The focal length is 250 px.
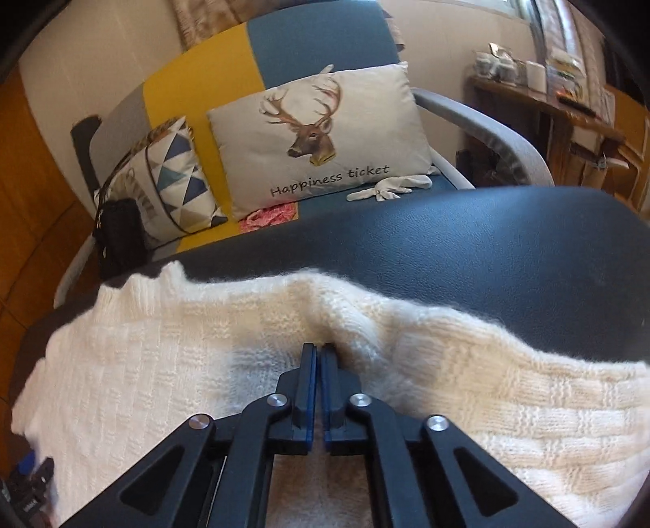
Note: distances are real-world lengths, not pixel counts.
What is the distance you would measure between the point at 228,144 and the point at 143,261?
0.420 meters

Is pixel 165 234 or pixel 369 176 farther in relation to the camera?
pixel 165 234

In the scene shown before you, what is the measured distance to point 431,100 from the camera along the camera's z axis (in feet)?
1.382

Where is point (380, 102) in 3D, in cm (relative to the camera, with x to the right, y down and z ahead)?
(13.2, -39.8, 43.2)

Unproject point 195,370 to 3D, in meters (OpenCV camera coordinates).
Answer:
(-0.077, 0.053, 0.135)

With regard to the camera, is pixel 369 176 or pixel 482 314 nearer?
pixel 482 314

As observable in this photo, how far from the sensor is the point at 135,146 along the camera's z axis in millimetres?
519

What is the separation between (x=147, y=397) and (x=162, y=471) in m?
0.117

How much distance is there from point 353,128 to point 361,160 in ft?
0.249

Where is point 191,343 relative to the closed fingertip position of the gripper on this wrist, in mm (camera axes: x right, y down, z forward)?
(-85, 2, 16)

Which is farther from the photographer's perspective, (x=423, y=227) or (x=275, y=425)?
(x=423, y=227)

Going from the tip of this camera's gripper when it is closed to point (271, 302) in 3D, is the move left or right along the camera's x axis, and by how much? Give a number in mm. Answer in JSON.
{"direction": "left", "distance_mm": 28}

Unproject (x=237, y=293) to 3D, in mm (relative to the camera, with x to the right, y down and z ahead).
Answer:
(-50, 5, 149)

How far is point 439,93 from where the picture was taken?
68.4cm

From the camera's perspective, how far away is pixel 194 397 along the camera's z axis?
0.407 feet

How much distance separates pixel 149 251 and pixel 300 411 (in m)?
0.806

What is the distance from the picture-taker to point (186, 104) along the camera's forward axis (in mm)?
495

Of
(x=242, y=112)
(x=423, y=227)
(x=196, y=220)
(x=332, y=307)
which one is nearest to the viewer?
(x=332, y=307)

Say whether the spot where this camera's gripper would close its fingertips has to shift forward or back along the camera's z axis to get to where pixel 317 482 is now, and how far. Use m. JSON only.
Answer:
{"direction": "back", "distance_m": 0.045}

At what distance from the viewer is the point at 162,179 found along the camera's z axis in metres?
0.522

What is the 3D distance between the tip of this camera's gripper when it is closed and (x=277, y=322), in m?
0.029

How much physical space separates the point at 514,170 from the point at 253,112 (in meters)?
0.528

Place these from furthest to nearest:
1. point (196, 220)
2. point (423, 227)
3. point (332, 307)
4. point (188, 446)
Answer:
point (196, 220) > point (423, 227) > point (332, 307) > point (188, 446)

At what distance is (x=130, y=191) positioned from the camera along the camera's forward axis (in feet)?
1.773

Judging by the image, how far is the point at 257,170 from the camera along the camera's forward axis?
517mm

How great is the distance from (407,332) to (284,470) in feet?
0.281

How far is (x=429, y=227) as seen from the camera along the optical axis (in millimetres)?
168
